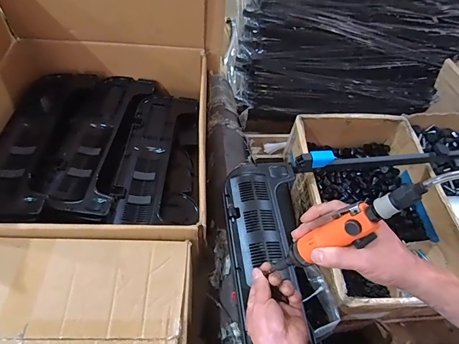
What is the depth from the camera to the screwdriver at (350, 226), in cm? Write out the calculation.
Edges: (273, 268), (426, 186)
Real size across the line of sight ≈ 22.3 cm
Apparent size = √((426 − 273)² + (268 − 186)²) = 174 px
Focal length ≈ 320 px
Distance from the camera = focal length × real size ÷ apparent size = 320 × 22.3 ÷ 174 = 41.0 cm
